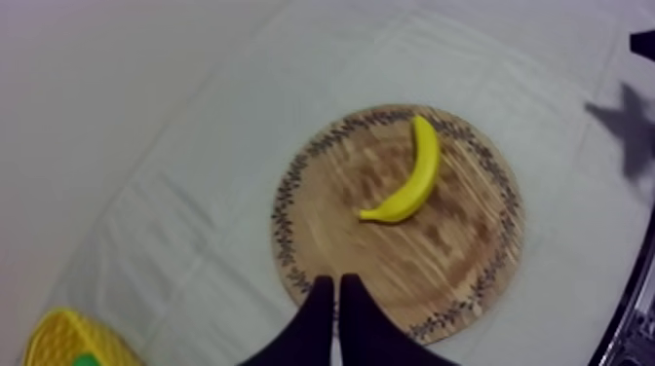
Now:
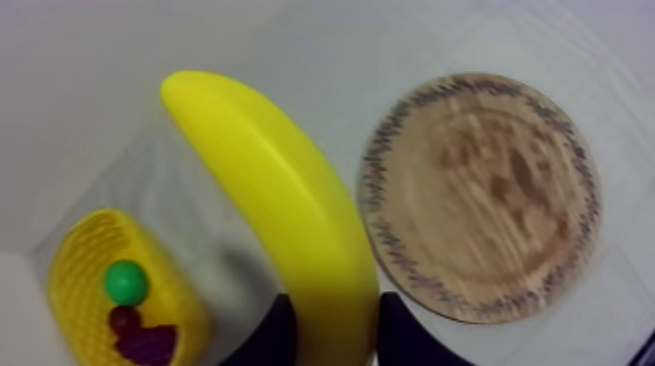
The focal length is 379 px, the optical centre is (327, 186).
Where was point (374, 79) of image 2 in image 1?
[270, 140]
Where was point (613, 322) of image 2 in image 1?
[569, 309]
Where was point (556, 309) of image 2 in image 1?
[496, 311]
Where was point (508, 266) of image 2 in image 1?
[432, 283]
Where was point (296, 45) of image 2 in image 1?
[199, 126]
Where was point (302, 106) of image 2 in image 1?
[212, 181]
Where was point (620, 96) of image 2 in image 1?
[518, 84]
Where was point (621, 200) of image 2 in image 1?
[543, 185]
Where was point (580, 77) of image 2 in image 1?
[471, 79]
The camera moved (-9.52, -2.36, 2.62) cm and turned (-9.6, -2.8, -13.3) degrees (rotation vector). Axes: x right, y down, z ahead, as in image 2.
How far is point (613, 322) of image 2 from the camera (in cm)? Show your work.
In image 1: (569, 309)
Lens distortion: too large to triangulate
Depth by eye: about 37.2 cm
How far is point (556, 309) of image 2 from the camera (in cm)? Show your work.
In image 1: (496, 311)
Lens distortion: too large to triangulate
Depth by eye: about 39.7 cm
